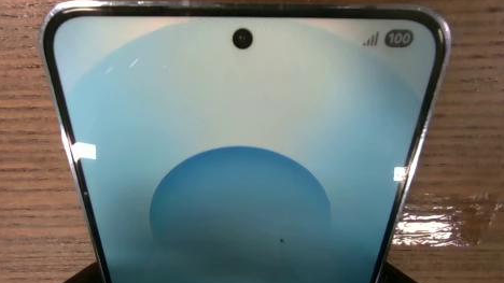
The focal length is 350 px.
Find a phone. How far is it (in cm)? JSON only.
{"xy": [245, 108], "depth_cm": 7.5}
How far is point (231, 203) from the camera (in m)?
0.08
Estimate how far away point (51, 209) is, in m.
0.10
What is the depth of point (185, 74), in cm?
7.3
